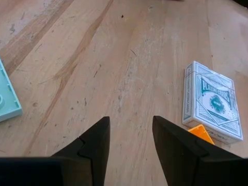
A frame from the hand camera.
- the card pack at 213,101 from gripper fingertips (centimeters): 13.6
